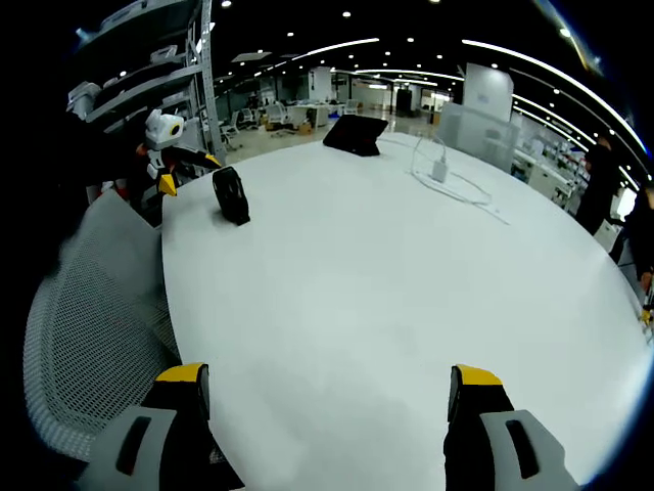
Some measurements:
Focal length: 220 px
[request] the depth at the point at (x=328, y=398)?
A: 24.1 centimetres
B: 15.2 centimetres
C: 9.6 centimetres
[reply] B
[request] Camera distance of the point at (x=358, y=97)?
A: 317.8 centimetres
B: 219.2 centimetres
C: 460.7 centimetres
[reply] C
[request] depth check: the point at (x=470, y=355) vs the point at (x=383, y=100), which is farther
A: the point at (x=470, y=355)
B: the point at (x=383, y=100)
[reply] B
